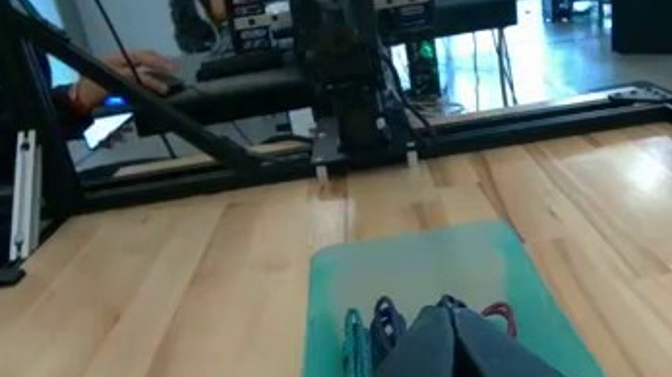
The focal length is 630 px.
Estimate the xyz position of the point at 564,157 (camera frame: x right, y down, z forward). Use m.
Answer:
(0.250, -0.034, 0.668)

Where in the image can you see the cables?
(384, 329)

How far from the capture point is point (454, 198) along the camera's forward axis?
0.619 meters

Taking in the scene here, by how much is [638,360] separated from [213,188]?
1.770 ft

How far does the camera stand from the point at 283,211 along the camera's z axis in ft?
2.173

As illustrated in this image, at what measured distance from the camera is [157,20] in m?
4.807

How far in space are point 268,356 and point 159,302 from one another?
14.5 centimetres

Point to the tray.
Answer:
(537,290)

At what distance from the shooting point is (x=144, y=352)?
45.1cm

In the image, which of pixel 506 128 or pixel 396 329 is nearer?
pixel 396 329

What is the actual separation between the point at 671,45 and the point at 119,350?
519.5cm

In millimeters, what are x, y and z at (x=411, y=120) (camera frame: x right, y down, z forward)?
(99, -86, 809)

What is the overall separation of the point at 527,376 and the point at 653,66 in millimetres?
5019

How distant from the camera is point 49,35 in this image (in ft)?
2.349

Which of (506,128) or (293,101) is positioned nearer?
(506,128)

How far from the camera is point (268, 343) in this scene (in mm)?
433

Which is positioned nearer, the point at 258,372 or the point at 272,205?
the point at 258,372

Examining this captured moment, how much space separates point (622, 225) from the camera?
0.495 m

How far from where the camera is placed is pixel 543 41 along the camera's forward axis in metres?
5.208
